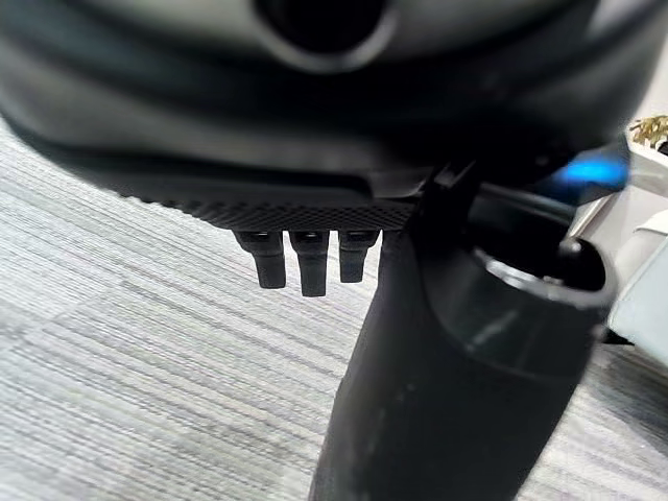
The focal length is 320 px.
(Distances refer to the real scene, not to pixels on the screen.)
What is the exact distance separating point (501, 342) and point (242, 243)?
3.95 inches

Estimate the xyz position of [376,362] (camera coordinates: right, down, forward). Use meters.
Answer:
(0.006, 0.021, 0.068)

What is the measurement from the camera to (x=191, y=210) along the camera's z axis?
0.07 m

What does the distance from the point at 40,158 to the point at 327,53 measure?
75.8cm

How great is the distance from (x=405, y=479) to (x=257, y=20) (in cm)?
8.1

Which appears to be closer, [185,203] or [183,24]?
[183,24]

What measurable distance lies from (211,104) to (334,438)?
80 millimetres

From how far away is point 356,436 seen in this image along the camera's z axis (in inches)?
2.85

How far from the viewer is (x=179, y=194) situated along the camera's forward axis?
0.06 meters

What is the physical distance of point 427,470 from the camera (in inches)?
2.38

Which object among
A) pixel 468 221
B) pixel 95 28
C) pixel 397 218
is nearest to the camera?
pixel 95 28

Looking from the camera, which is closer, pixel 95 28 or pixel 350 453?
pixel 95 28

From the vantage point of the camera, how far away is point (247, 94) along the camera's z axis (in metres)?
0.04

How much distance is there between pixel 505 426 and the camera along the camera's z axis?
53mm

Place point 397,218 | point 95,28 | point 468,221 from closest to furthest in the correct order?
point 95,28
point 468,221
point 397,218

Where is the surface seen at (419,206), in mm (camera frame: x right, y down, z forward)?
(15, -12, 67)

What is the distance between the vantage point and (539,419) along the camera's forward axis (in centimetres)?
5.2

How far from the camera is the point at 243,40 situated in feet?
0.13

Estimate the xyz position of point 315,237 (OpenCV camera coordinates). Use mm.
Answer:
(-13, -10, 116)

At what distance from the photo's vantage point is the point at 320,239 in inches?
4.65

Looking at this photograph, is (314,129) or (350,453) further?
(350,453)

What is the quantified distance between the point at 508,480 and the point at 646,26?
7.2 cm

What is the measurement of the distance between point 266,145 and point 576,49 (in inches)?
1.76
